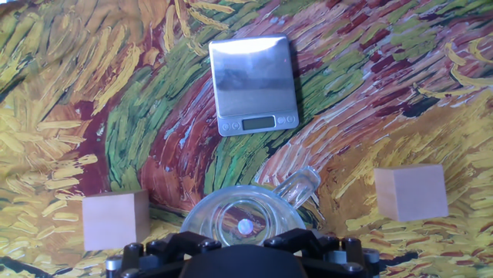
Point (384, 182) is 0.027 metres above the table.
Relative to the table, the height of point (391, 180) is 0.047 metres.
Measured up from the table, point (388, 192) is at 0.034 metres.
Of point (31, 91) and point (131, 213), point (131, 213) is higher.
